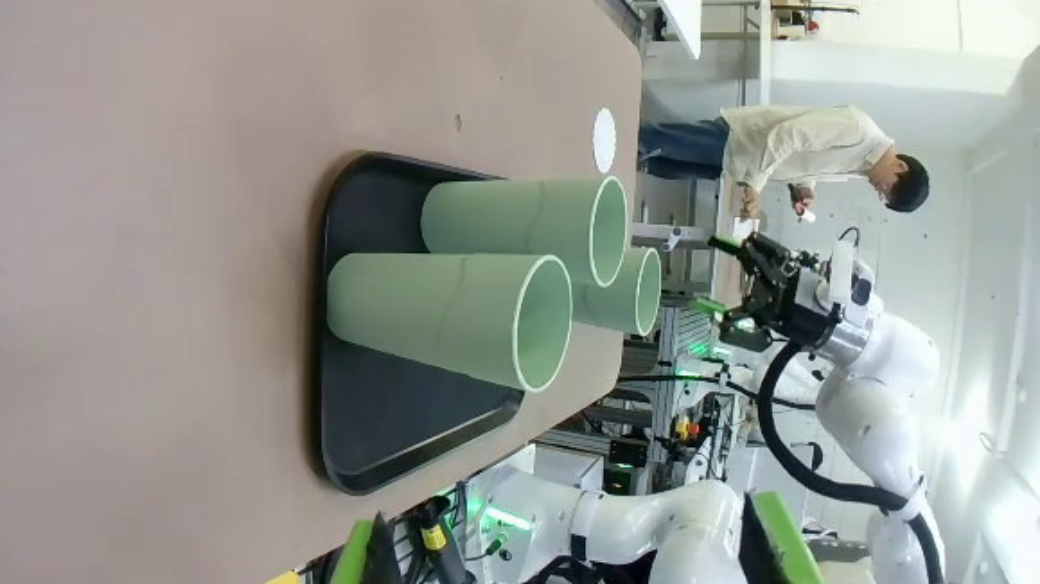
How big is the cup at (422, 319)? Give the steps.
True size ≈ 17.0 cm
Edge pixels: (328, 317), (571, 324)
Size in pixels = √((571 - 328)² + (324 - 317)²) = 243 px
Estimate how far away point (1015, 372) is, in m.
3.29
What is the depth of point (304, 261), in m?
0.42
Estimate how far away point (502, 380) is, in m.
0.39
